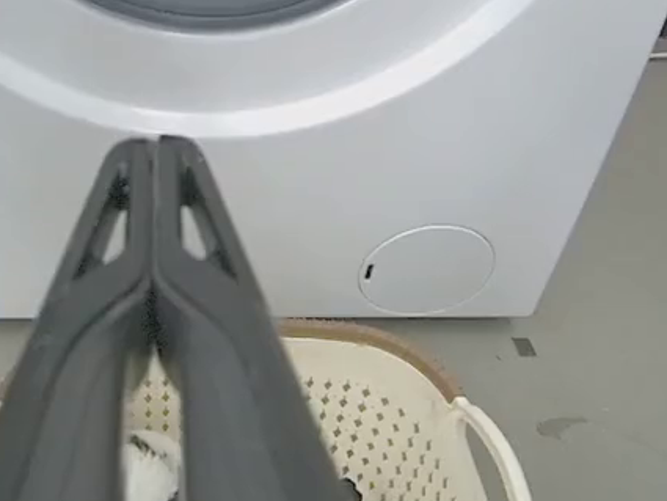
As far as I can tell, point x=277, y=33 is 509 mm from the camera.
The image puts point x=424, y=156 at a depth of 587 mm.
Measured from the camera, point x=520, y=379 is 743 mm away.
